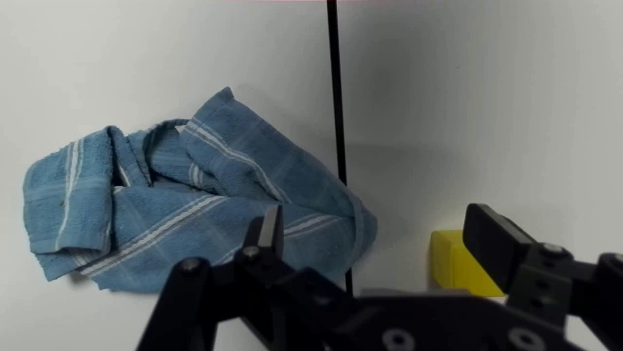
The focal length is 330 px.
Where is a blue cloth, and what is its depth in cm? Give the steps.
Position in the image: (165, 228)
Edge pixels: (24, 200), (341, 182)
Size in pixels = √((341 - 24)² + (200 - 182)²) = 318 px
Physical size ≈ 30.3 cm
Distance from the camera = focal length · physical size / size in pixels = 330 · 30.3 / 318 = 31.4 cm
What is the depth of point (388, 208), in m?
0.347
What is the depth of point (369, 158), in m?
0.343
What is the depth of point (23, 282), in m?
0.372
